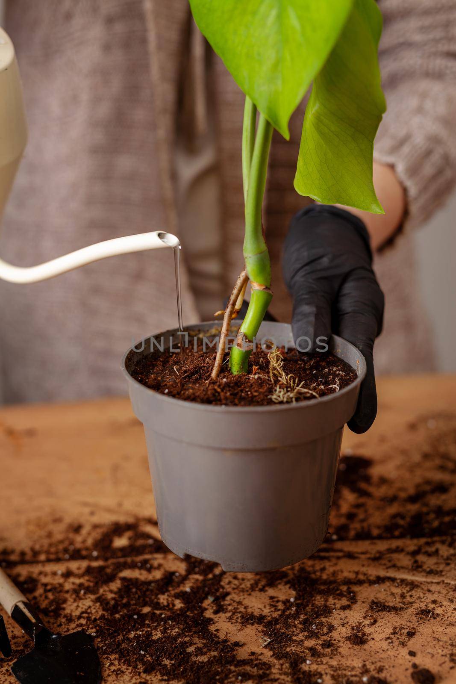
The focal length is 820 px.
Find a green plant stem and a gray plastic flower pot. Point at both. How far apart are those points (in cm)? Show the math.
Green plant stem: pixel (254, 249), depth: about 49.8 cm
Gray plastic flower pot: pixel (245, 467), depth: about 47.8 cm
Offset across the image: about 13.0 cm
Depth offset = 49.8 - 47.8 = 2.0 cm
Straight-line distance = sqrt(offset across the image^2 + depth offset^2) = sqrt(13.0^2 + 2.0^2) = 13.2 cm
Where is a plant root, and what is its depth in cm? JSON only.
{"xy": [227, 321], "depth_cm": 52.2}
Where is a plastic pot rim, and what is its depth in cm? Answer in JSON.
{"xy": [246, 409], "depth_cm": 45.3}
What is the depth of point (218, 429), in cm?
46.1
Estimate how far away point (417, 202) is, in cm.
77.0
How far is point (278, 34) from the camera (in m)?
0.40
